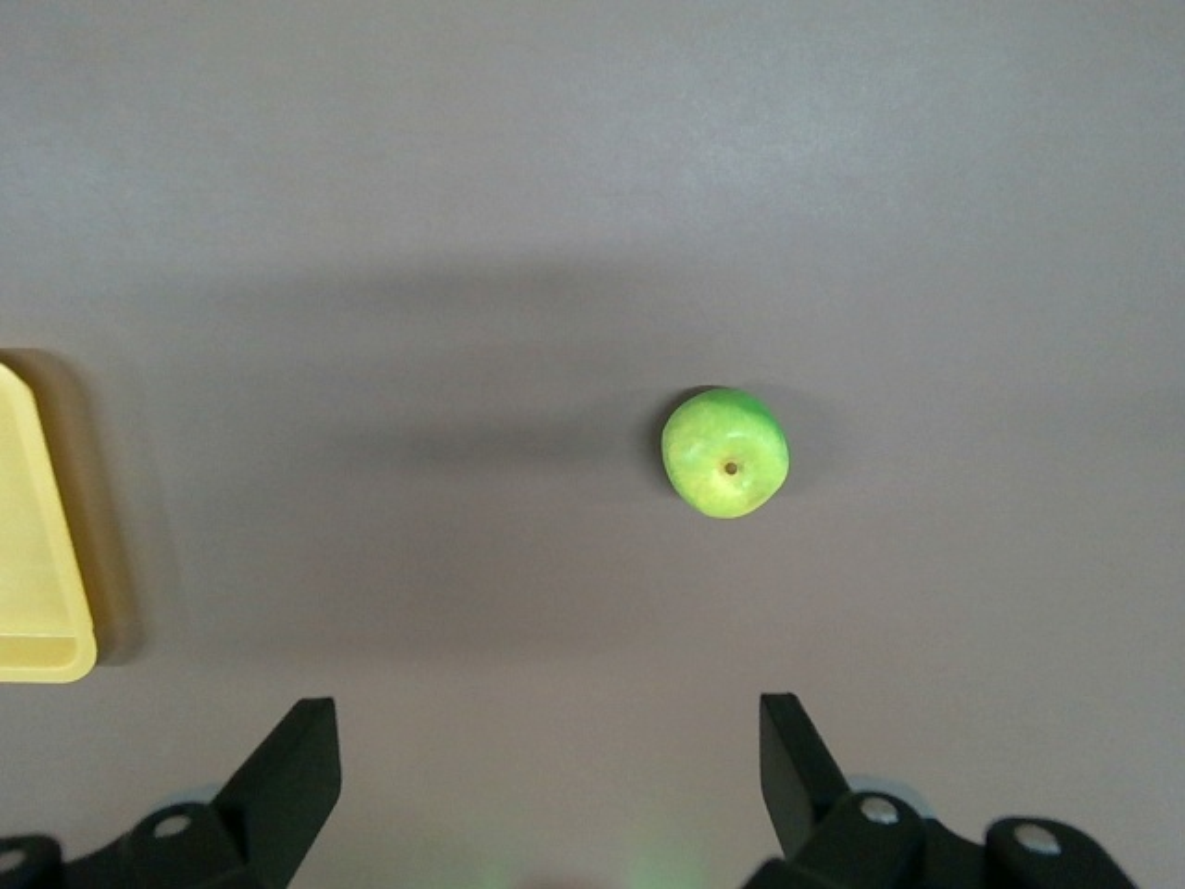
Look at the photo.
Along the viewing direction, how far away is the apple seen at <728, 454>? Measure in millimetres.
443 millimetres
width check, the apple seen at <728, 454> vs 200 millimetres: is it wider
No
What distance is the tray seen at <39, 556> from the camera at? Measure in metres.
0.557 metres
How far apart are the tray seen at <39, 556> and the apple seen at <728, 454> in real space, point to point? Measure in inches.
21.2 inches
